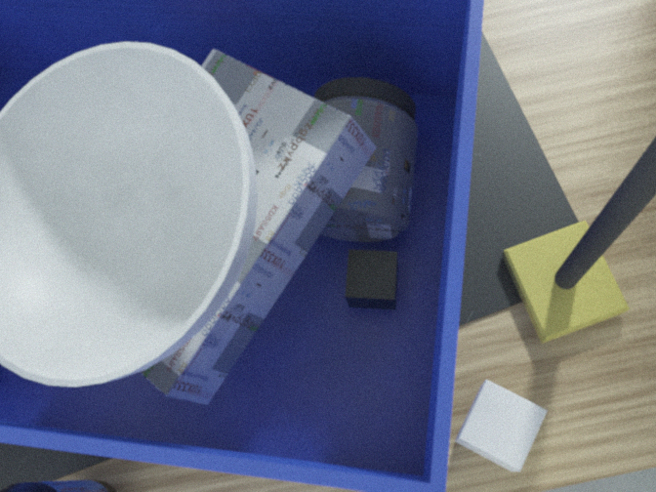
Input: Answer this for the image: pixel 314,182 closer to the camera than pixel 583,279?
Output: yes
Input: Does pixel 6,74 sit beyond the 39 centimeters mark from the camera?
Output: yes
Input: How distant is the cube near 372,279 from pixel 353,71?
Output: 17 centimeters
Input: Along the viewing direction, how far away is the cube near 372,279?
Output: 49 centimeters
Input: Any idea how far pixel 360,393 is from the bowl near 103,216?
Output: 22 centimeters
